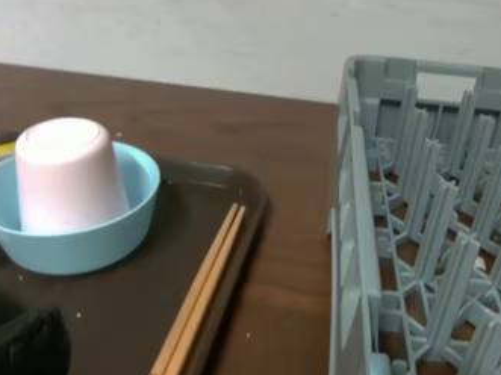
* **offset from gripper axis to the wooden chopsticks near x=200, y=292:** 7cm left, 13cm down
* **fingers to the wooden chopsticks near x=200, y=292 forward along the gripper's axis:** 18cm
